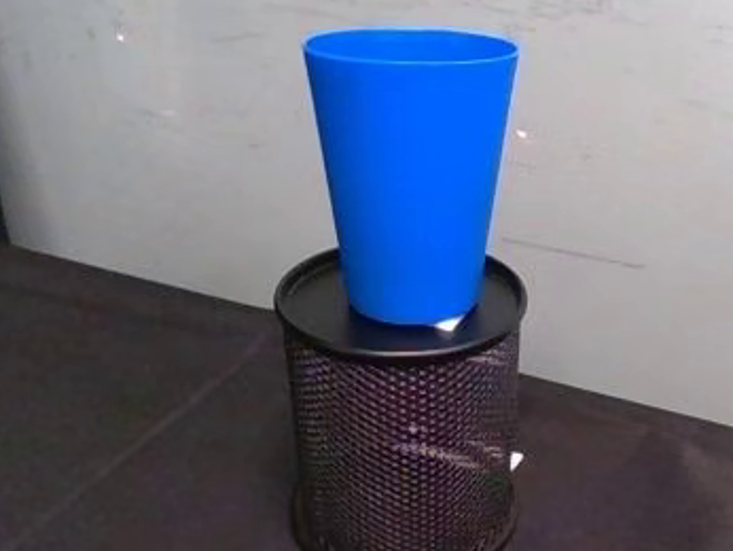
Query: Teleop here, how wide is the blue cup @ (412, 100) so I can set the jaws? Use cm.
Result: 5.0 centimeters.
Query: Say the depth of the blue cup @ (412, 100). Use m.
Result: 0.220 meters.
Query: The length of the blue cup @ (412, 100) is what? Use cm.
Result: 9.5 centimeters.
